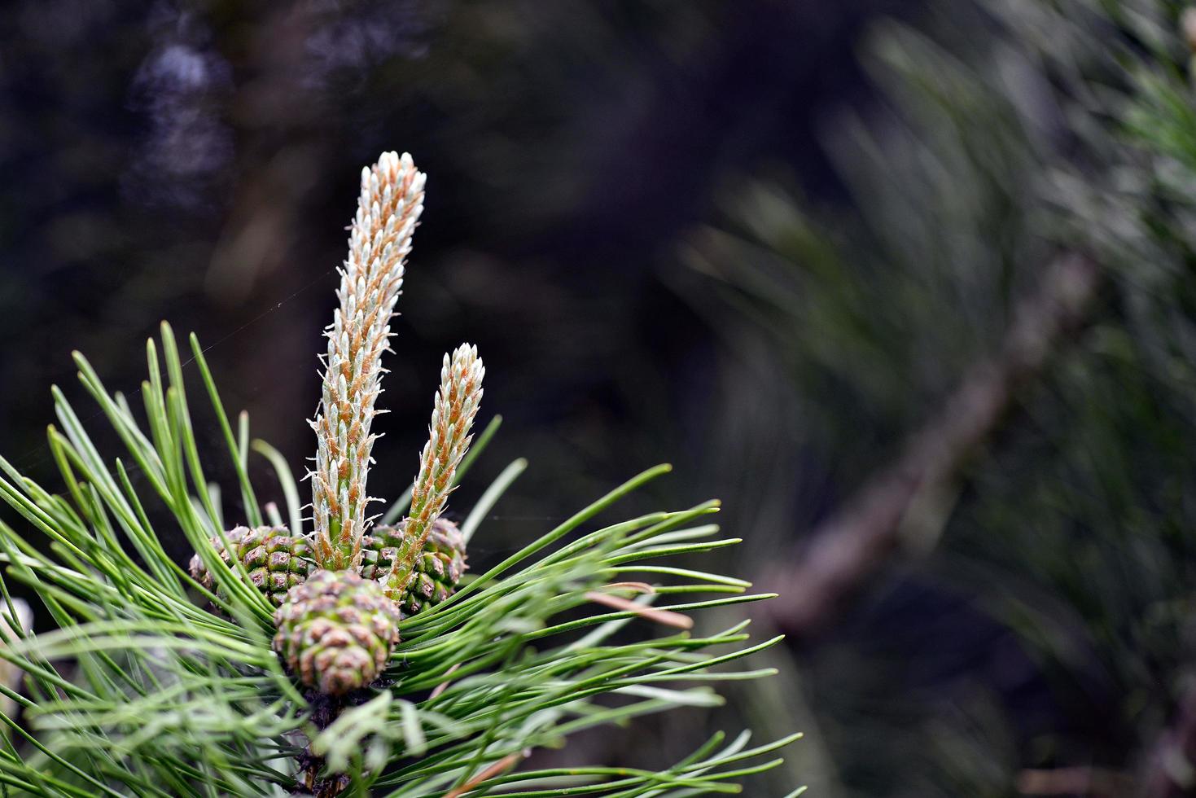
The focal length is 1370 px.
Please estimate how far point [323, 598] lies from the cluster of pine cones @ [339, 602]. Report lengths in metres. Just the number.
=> 0.003
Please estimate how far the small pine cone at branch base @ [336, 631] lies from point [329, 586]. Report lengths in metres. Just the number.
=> 0.010
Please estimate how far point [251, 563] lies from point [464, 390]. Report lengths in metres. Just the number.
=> 0.054
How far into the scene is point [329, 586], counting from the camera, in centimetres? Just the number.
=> 24.7
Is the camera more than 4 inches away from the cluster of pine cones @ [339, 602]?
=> yes
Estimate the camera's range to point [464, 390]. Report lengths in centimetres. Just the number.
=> 25.6
